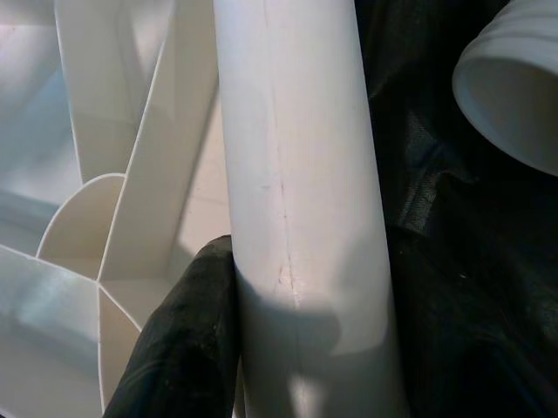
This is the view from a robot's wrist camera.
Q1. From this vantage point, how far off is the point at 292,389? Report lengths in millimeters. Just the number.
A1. 67

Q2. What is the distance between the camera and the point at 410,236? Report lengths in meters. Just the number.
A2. 0.081

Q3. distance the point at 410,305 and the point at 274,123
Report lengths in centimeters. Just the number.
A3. 4.5

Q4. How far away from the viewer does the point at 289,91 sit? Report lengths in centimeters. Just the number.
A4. 7.3

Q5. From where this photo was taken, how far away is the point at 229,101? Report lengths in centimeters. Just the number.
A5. 8.1

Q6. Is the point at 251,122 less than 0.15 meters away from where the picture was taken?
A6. Yes

